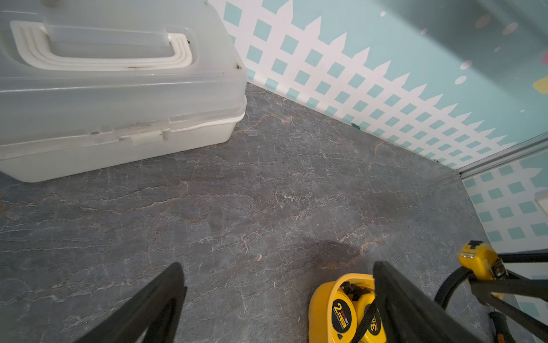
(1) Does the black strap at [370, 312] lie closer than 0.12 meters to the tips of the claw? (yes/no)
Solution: no
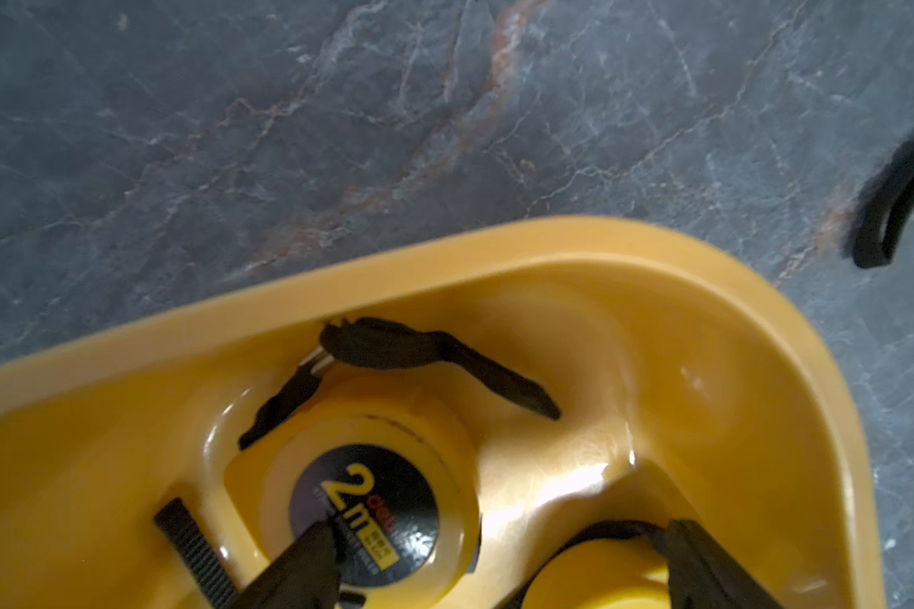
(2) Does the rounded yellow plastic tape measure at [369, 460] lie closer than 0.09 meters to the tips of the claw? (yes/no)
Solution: yes
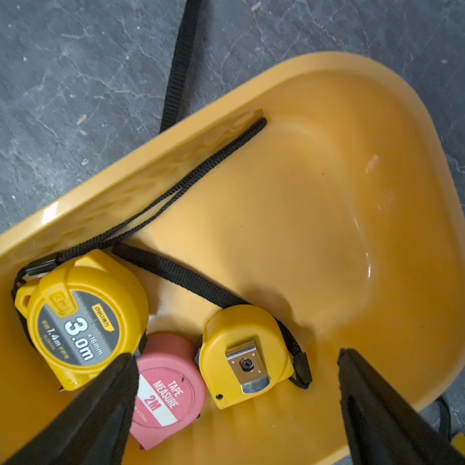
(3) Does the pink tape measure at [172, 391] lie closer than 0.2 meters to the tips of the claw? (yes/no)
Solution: yes
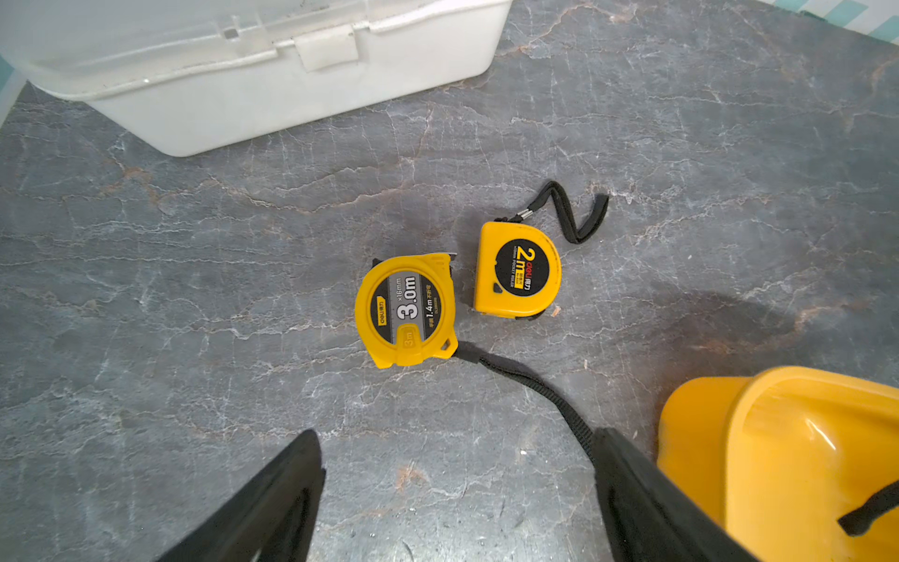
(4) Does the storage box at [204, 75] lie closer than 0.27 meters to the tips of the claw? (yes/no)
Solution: yes
